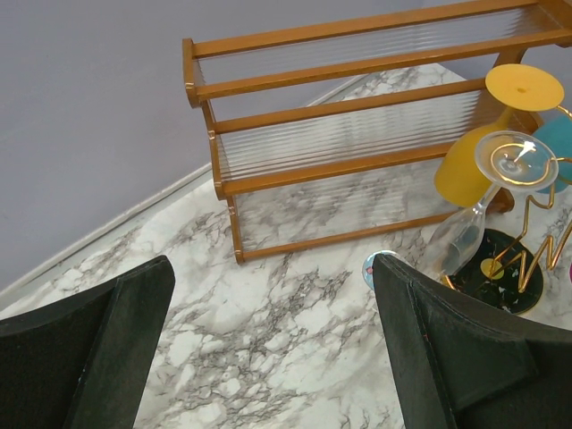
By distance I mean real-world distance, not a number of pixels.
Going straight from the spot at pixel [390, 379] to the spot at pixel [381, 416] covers 0.05 m.
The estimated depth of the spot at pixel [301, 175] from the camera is 0.50 m.
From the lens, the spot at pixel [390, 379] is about 0.50 m away.
